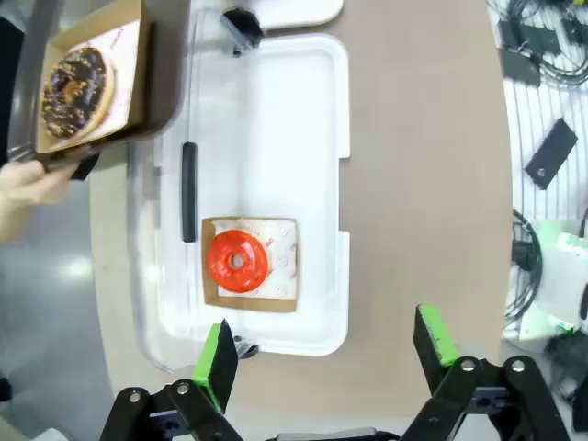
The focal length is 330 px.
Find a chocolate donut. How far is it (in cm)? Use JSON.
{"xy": [78, 91], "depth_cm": 25.2}
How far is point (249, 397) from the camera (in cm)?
50.9
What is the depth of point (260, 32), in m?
0.439
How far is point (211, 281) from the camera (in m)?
0.481
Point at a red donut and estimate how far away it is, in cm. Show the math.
Position in the image: (237, 264)
Edge pixels: (209, 247), (266, 276)
Size in the image = sqrt((266 - 209)**2 + (276 - 247)**2) = 64 px
Actual size ~ 9.4 cm
Distance = focal length * actual size / size in the image = 330 * 9.4 / 64 = 48.5 cm
